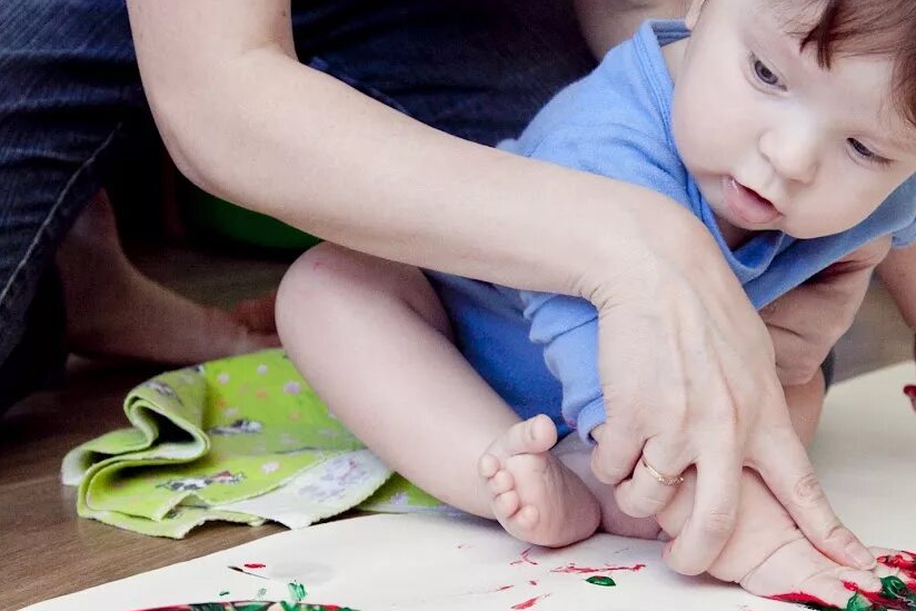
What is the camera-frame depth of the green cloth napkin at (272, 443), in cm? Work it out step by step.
Edges: (77, 513), (390, 469)
Physical span across the line of sight ≈ 21.3 cm
Span in the image = √((390 − 77)² + (513 − 469)²) = 316 px
Focal length ≈ 1660 px
Depth = focal length × physical span / span in the image = 1660 × 21.3 / 316 = 111.9 cm
